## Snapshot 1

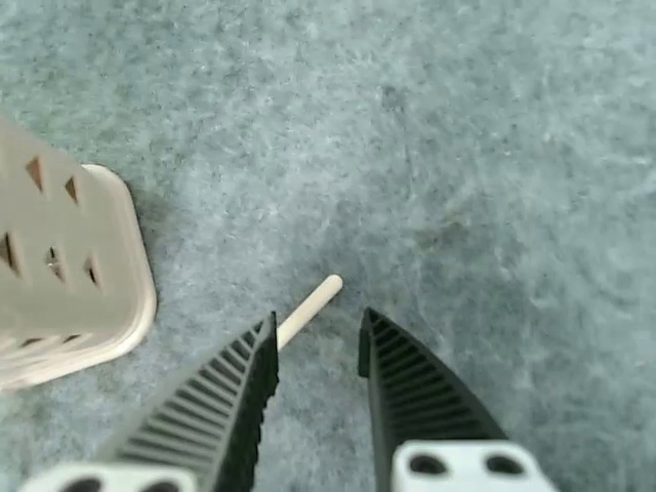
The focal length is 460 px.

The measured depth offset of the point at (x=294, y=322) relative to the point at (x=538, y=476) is 7.8cm.
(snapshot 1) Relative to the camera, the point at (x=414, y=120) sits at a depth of 15.6cm.
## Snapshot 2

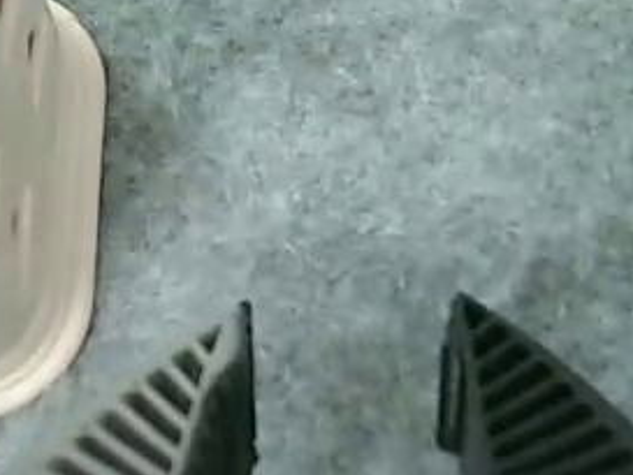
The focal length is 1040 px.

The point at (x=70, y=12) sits 17.7cm from the camera.
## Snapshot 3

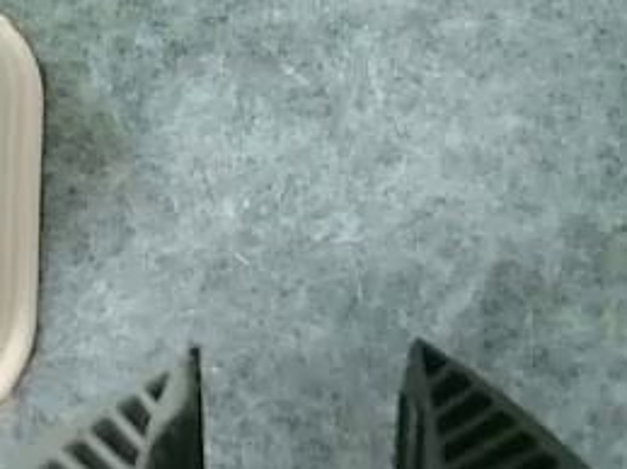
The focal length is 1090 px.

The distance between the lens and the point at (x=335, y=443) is 16.0cm.
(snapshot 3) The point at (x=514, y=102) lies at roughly 17.1cm from the camera.
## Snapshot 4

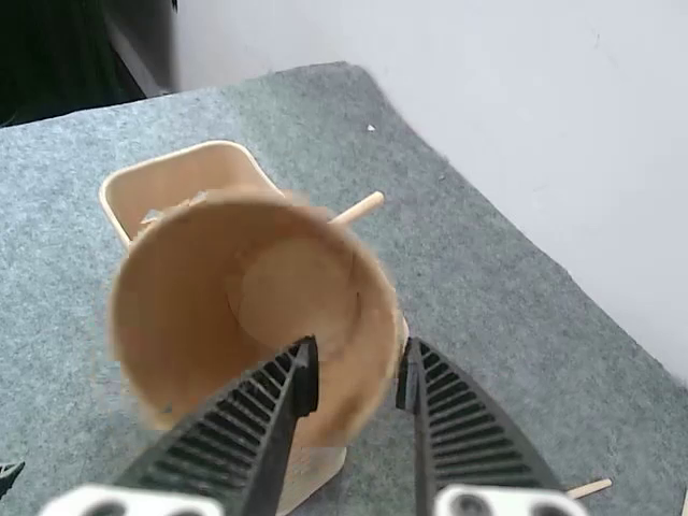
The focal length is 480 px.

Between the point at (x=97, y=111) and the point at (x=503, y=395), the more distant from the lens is the point at (x=97, y=111).
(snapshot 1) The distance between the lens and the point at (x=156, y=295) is 16.0cm.
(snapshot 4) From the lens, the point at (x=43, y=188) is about 42.0cm away.
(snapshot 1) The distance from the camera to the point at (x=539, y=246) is 14.6cm.
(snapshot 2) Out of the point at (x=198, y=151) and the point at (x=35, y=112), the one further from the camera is the point at (x=198, y=151).
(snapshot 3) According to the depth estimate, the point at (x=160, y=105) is 17.2cm from the camera.
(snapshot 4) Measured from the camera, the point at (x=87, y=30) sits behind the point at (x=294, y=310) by 84.8cm.
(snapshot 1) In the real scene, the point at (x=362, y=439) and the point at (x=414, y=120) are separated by 10.5cm, point to point.
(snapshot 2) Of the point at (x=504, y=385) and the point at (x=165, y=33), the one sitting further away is the point at (x=165, y=33).
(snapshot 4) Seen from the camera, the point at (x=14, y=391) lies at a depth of 31.1cm.
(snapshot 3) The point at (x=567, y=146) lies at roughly 17.0cm from the camera.
